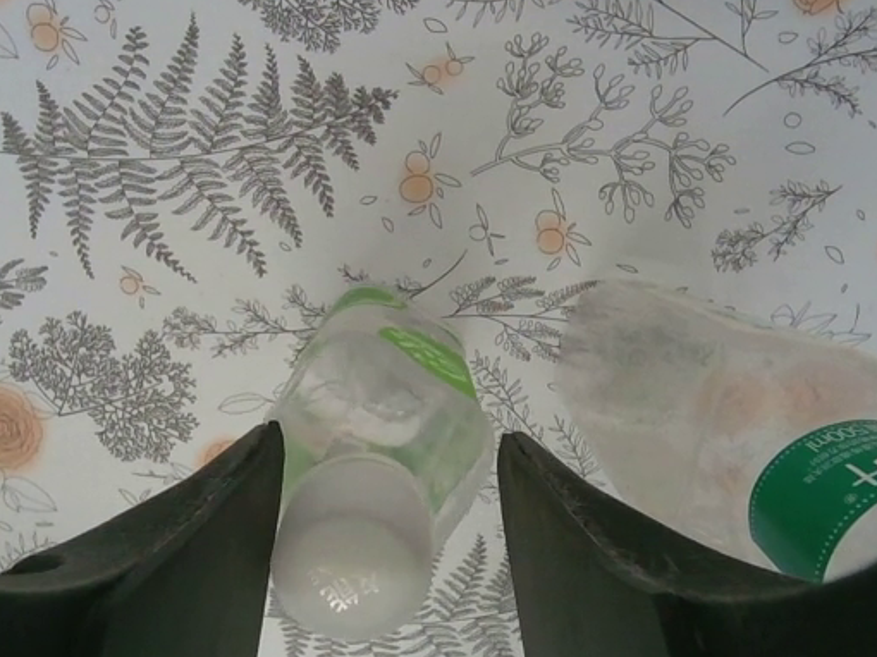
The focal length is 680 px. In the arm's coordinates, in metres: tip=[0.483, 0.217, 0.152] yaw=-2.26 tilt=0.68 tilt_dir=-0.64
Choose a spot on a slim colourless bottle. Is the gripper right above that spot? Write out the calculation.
Slim colourless bottle: at (704, 406)
Where the gripper would land: (389, 440)
Gap right in the image ≈ 0.077 m
Gap up in the image ≈ 0.003 m
Image right, in the arm's axes = (cos(yaw), sin(yaw)) = (cos(-2.26), sin(-2.26)) = (-0.636, -0.772)
Image up, in the arm's axes = (-sin(yaw), cos(yaw)) = (0.772, -0.636)
Move = gap right · image right + gap up · image up = 0.077 · (-0.636, -0.772) + 0.003 · (0.772, -0.636) = (-0.047, -0.061) m
Target = tip + move = (0.483, 0.217) + (-0.047, -0.061) = (0.436, 0.156) m
Length of the move = √((-0.047)² + (-0.061)²) = 0.077 m
Lined up (within 0.02 m)? 0.077 ≥ 0.02, so no
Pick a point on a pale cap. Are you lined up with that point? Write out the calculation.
Pale cap: at (344, 563)
Where the gripper would land: (389, 440)
Gap right in the image ≈ -0.006 m
Gap up in the image ≈ -0.013 m
Image right, in the arm's axes = (cos(yaw), sin(yaw)) = (cos(-2.26), sin(-2.26)) = (-0.636, -0.772)
Image up, in the arm's axes = (-sin(yaw), cos(yaw)) = (0.772, -0.636)
Move = gap right · image right + gap up · image up = -0.006 · (-0.636, -0.772) + (-0.013) · (0.772, -0.636) = (-0.006, 0.013) m
Target = tip + move = (0.483, 0.217) + (-0.006, 0.013) = (0.477, 0.230) m
Length of the move = √((-0.006)² + 0.013²) = 0.014 m
Lined up (within 0.02 m)? 0.014 < 0.02, so yes
